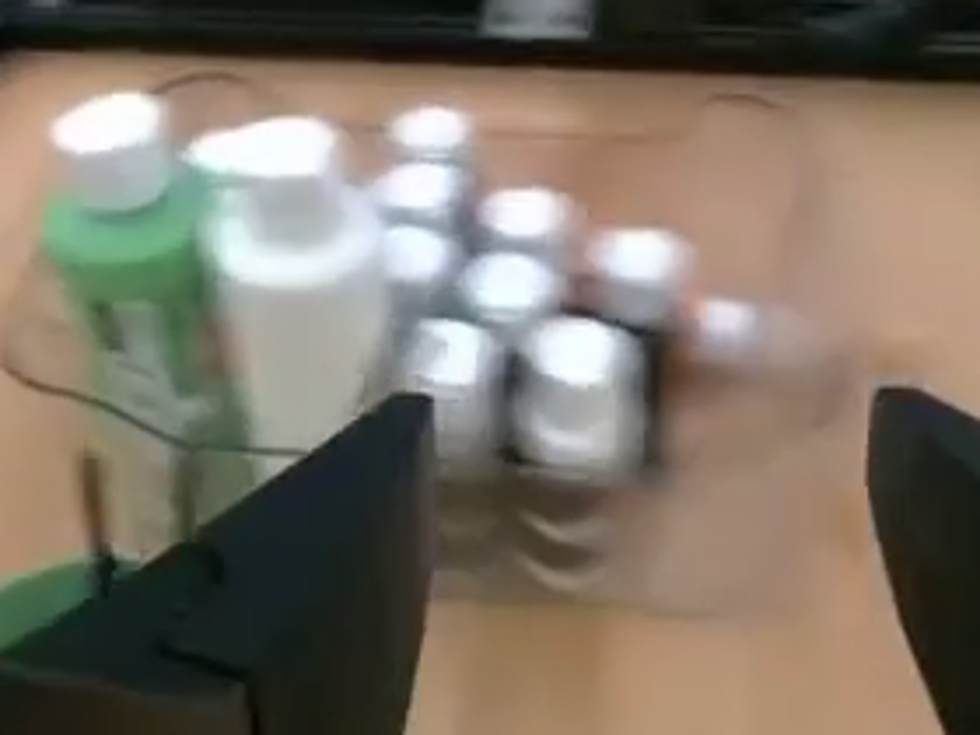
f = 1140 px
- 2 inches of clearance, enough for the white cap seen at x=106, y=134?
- yes
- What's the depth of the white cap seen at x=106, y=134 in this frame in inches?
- Approximately 11.9 inches.
